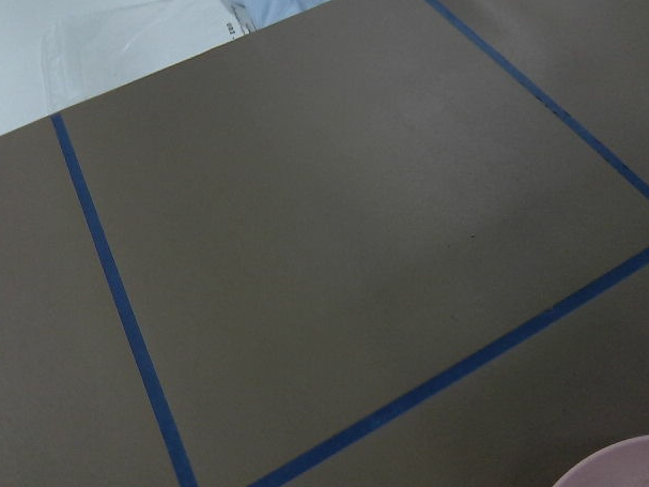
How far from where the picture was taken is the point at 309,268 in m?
0.389

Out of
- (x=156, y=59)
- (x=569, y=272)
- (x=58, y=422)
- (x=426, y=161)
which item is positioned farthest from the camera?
(x=156, y=59)

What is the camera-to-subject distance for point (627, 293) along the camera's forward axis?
0.360 m

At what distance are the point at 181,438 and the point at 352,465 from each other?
0.115 metres

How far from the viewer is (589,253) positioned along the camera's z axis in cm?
37.8

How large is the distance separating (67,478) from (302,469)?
0.501 feet

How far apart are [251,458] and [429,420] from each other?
11.8 cm

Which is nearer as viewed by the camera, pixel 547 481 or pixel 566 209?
pixel 547 481

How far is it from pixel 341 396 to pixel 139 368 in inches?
5.76

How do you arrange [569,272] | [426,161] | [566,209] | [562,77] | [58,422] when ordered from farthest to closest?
[562,77] > [426,161] > [566,209] > [569,272] > [58,422]

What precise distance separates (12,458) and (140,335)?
0.111 meters

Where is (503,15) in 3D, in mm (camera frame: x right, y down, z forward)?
(188, -240, 520)

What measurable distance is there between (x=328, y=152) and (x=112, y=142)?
20.3 cm

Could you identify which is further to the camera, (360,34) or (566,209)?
(360,34)

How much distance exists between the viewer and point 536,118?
44.7 cm

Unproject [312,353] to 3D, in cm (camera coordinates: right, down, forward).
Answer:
(-0.8, 7.9, 35.5)

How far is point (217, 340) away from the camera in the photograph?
36.4 cm

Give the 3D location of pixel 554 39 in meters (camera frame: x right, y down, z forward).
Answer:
(0.232, -0.206, 0.498)

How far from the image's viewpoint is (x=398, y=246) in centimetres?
39.2

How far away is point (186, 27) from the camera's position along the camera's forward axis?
2.236 ft

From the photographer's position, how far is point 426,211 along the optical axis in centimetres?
40.7

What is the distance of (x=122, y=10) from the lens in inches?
27.69

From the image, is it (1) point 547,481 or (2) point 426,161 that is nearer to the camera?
(1) point 547,481
